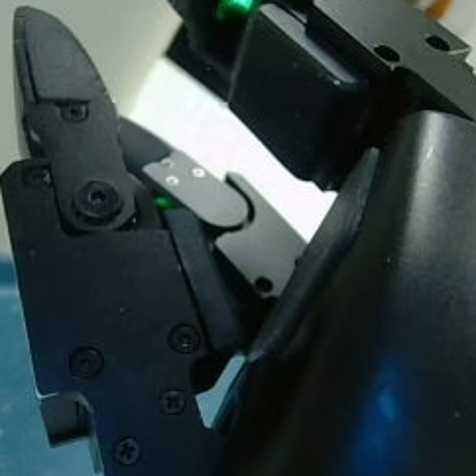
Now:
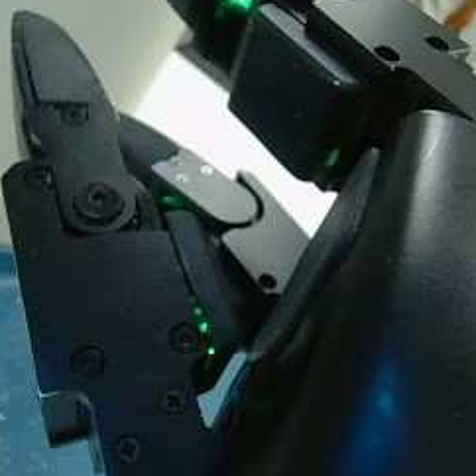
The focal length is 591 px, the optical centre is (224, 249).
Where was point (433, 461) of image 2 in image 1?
on the gripper
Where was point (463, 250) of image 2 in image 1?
on the gripper
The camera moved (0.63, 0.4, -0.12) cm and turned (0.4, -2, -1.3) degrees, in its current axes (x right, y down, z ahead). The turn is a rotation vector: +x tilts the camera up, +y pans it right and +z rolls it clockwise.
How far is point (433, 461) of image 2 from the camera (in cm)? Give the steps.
Same point in image 1: it moves with the camera, so can't triangulate
Estimated depth ≈ 5.0 cm
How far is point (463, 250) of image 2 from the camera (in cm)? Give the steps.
Same point in image 1: it moves with the camera, so can't triangulate
Estimated depth ≈ 6.1 cm
